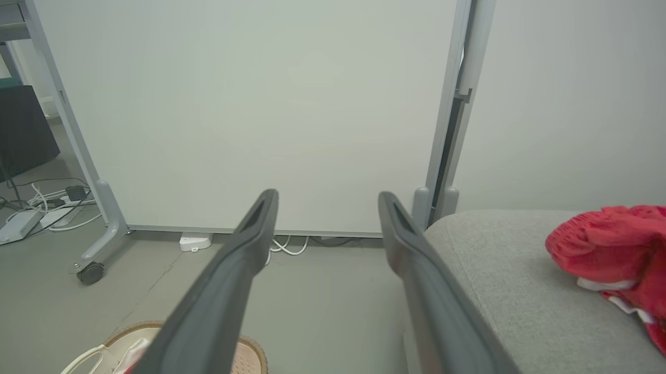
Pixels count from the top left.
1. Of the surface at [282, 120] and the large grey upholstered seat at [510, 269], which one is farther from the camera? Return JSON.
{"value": "surface at [282, 120]"}
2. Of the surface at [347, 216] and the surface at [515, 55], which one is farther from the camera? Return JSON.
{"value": "surface at [347, 216]"}
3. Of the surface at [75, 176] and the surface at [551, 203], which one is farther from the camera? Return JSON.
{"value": "surface at [75, 176]"}
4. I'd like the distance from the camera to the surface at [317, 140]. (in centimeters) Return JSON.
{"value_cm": 66.7}
